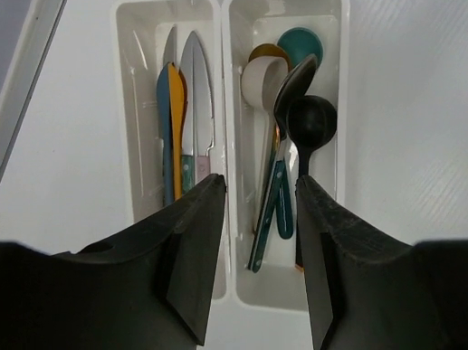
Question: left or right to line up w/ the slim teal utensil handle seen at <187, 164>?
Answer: left

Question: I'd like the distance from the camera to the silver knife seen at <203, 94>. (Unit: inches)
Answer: 14

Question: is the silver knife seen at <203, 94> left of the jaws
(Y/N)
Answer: Y

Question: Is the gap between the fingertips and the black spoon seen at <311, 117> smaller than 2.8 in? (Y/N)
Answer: N

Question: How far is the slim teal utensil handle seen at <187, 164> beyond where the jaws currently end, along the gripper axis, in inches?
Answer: 5

